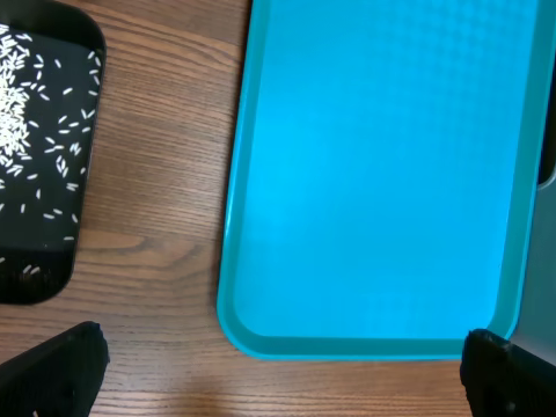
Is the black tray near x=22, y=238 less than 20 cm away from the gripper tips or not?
nope

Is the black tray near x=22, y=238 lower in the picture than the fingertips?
nope

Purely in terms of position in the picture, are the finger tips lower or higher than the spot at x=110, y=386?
higher

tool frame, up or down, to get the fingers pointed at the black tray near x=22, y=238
down

